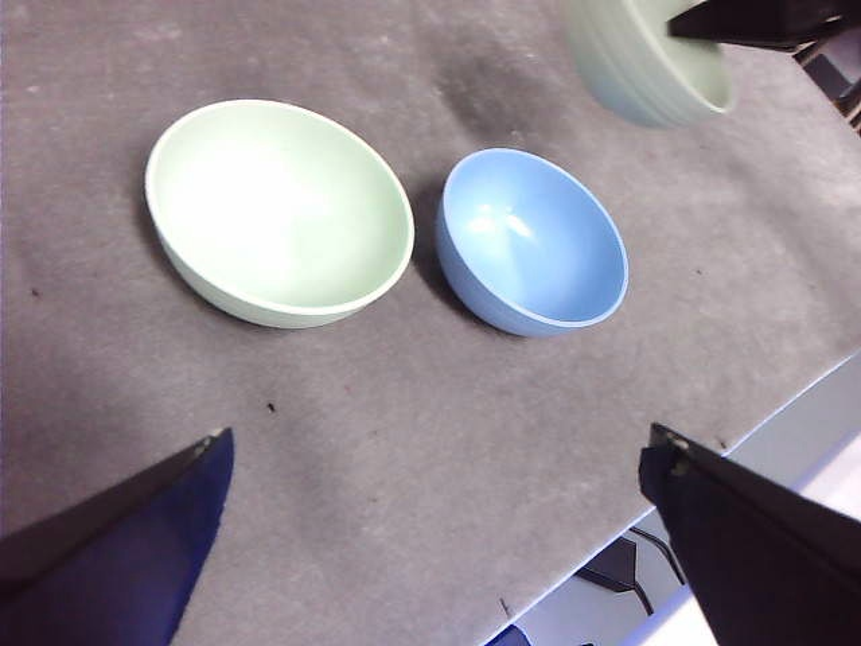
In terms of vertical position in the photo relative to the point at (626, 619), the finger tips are further up.
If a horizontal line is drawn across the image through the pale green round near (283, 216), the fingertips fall below it.
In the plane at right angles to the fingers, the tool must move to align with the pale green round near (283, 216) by 4 inches to the left and 0 inches up.
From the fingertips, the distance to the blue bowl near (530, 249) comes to 13 inches.
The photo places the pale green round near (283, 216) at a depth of 15 inches.
